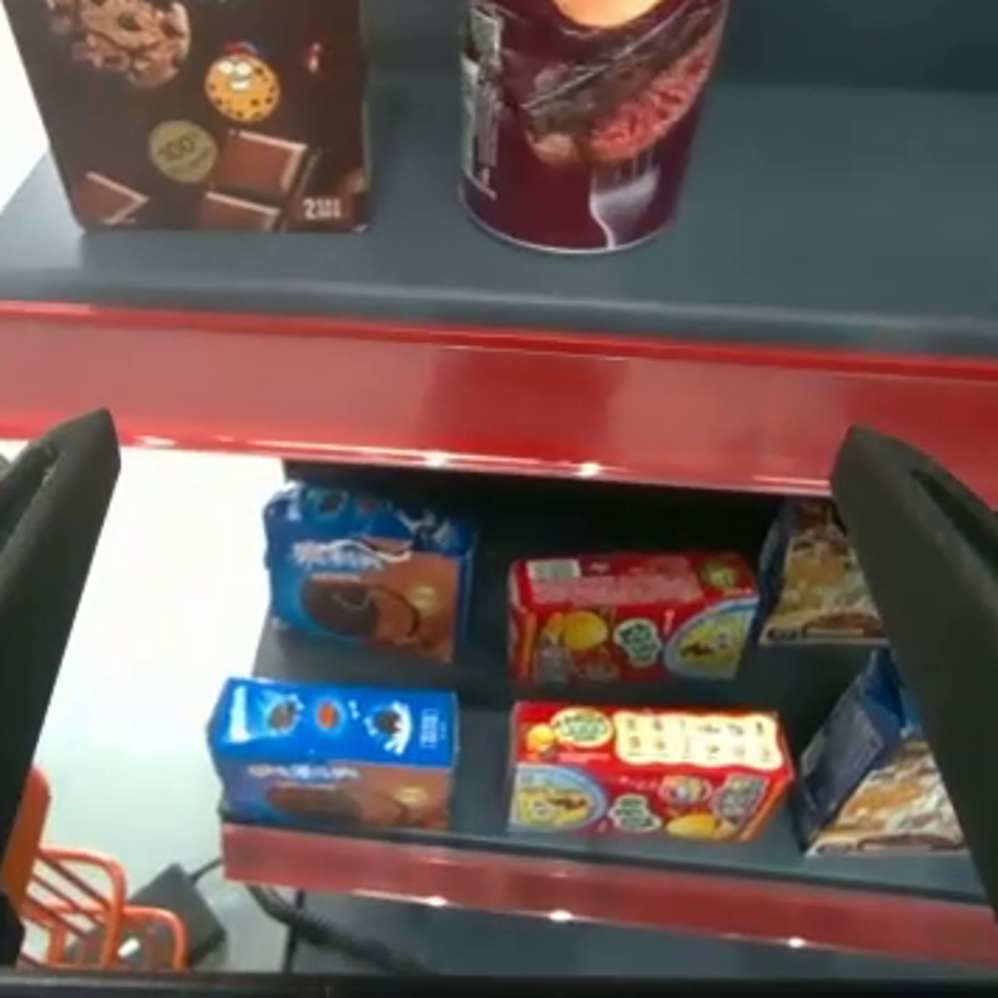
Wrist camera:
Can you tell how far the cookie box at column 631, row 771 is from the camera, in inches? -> 20.0 in
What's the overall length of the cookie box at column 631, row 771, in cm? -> 15.1 cm
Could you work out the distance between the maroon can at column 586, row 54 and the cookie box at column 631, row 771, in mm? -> 392 mm
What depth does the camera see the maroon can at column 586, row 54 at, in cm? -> 22.4 cm
